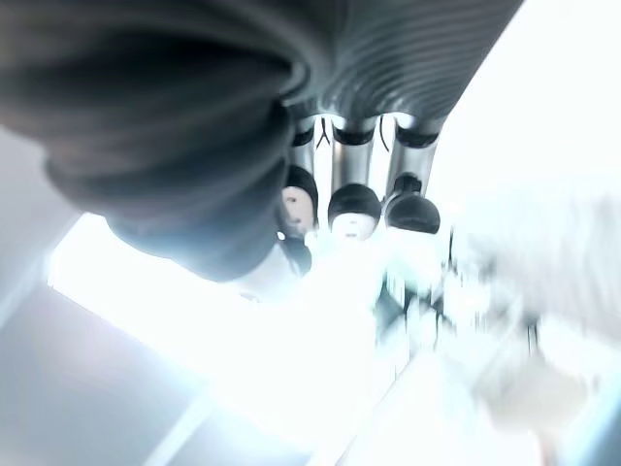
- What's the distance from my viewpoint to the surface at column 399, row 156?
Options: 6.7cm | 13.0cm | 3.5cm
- 13.0cm
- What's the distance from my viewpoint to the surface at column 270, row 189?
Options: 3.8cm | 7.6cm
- 7.6cm
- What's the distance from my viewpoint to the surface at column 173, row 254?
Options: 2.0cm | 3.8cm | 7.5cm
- 7.5cm
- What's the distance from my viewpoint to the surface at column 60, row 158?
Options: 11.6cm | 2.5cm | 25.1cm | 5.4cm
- 5.4cm
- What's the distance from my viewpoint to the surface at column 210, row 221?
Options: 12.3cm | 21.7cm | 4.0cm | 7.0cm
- 7.0cm
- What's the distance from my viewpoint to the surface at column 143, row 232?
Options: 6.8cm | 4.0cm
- 6.8cm
